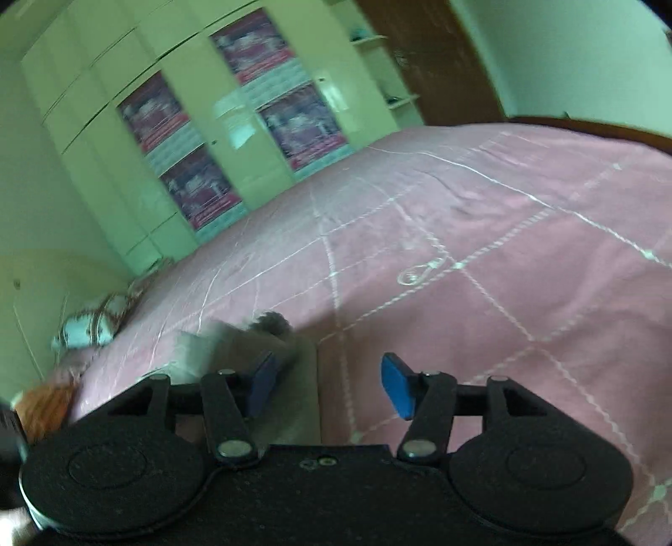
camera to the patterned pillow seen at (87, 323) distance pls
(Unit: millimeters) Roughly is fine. 936
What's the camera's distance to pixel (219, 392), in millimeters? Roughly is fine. 83
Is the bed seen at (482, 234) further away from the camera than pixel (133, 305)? no
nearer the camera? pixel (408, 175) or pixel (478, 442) pixel (478, 442)
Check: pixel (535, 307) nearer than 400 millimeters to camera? yes
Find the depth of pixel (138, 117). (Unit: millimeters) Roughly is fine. 1477
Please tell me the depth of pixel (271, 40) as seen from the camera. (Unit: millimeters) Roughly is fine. 1390
